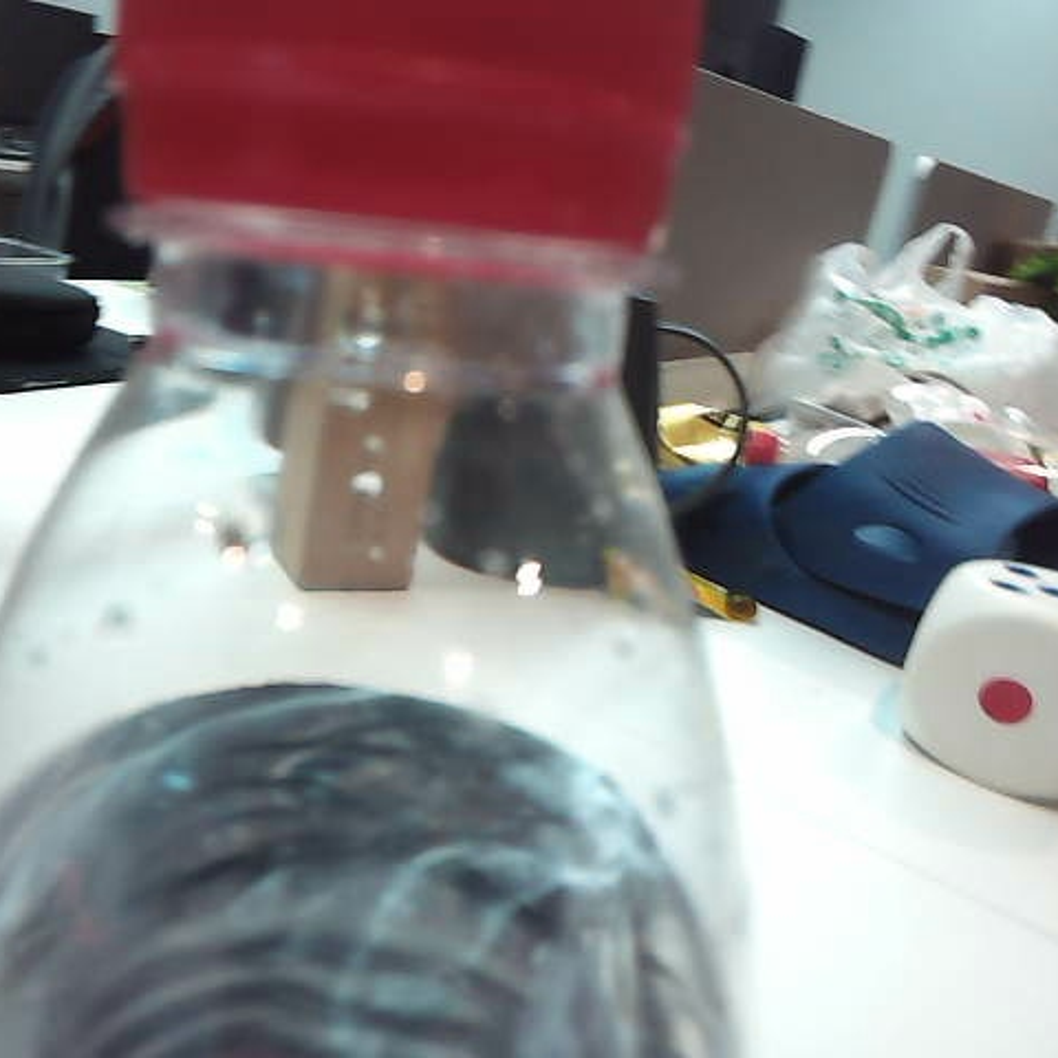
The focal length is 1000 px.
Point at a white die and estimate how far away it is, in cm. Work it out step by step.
Position in the image: (1010, 666)
Endpoints: (1008, 563), (1008, 792)
Span in the image = 792 - 563 = 229 px
Actual span ≈ 10.0 cm
Distance = focal length × actual span / span in the image = 1000 × 10.0 / 229 = 43.7 cm
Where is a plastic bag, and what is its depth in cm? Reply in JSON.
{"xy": [873, 325], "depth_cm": 109.8}
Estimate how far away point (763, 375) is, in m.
1.138
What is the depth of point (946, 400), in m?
0.722
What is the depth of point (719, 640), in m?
0.548
